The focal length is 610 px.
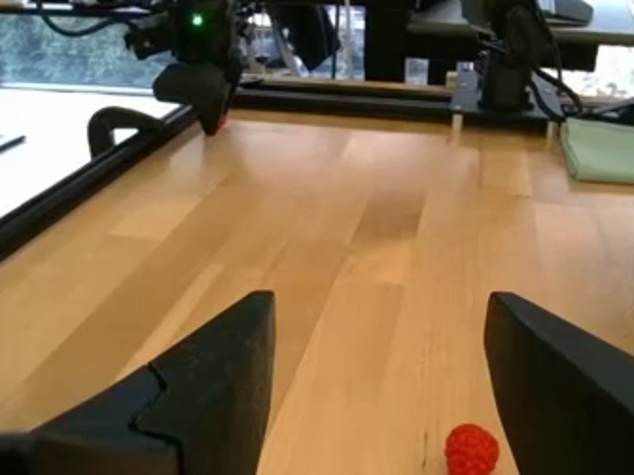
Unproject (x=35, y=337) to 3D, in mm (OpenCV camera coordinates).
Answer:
(-176, 62, 387)

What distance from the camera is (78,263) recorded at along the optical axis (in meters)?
0.467

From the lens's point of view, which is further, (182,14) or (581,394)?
(182,14)

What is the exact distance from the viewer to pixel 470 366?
36.3cm

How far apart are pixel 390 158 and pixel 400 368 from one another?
0.346 m

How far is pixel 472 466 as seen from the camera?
28.2 centimetres

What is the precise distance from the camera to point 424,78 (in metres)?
1.190

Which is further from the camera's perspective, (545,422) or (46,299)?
(46,299)

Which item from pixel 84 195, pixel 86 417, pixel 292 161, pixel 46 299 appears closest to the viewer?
pixel 86 417

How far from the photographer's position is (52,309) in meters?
0.414

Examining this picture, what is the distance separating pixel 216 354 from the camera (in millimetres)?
80

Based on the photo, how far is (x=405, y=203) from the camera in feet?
1.852

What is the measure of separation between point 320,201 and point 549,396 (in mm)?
491

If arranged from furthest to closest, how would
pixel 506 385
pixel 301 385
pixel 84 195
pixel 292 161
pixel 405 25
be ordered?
pixel 405 25
pixel 292 161
pixel 84 195
pixel 301 385
pixel 506 385

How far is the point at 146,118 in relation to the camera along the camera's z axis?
0.691m

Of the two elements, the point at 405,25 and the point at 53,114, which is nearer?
the point at 405,25

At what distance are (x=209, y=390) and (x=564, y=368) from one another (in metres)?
0.044

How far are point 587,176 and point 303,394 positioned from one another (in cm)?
41.3

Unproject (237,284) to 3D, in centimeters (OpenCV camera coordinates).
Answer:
(-5.7, 3.3, 44.2)

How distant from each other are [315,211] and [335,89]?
0.360m

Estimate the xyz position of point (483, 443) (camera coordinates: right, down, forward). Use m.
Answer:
(0.077, 0.095, 0.286)

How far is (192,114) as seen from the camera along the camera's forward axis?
2.536 feet

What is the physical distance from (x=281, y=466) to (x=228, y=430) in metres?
0.240
